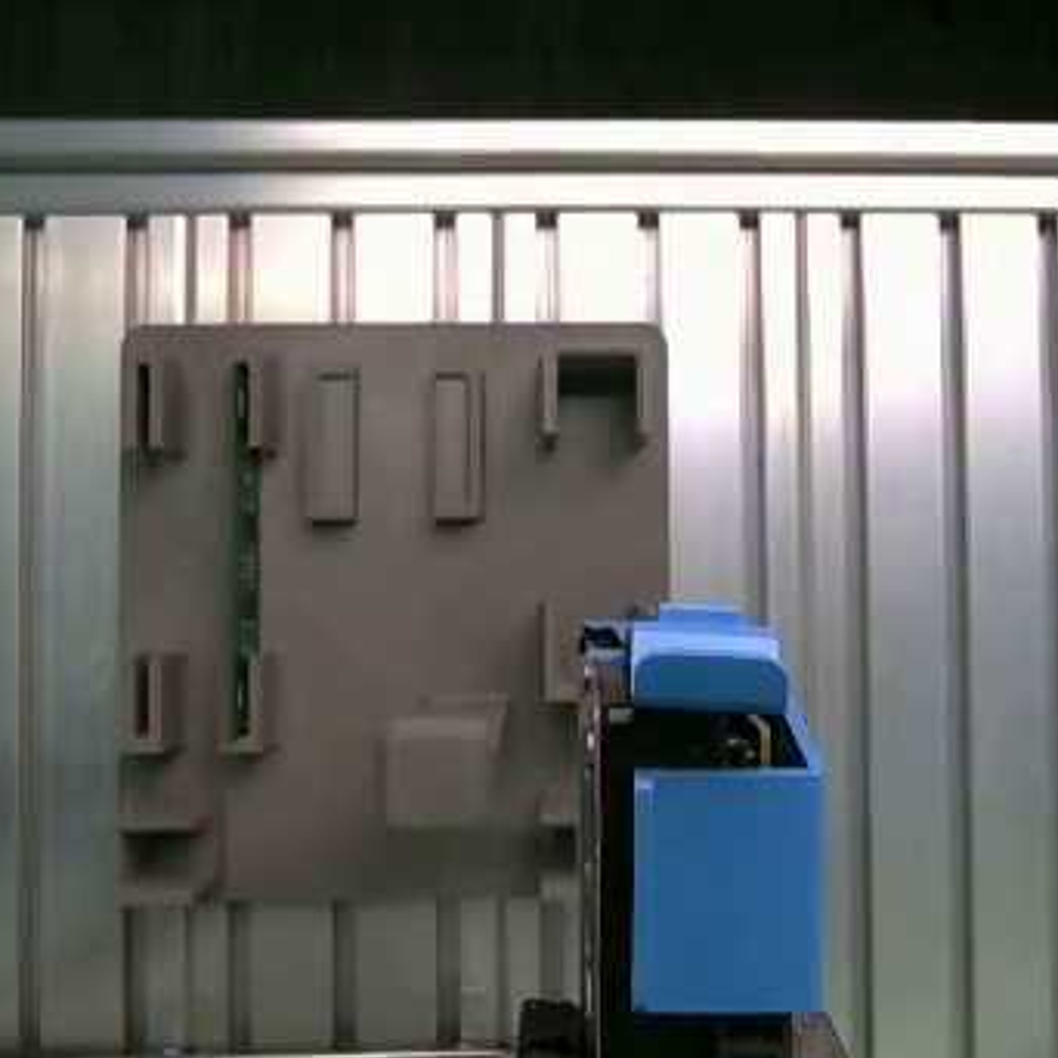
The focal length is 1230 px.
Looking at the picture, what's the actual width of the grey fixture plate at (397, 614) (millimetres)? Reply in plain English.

Around 175 mm across.

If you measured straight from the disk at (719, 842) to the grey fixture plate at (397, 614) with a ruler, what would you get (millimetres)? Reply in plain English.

roughly 350 mm

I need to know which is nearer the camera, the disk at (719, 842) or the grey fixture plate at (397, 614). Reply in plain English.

The disk is nearer the lens.

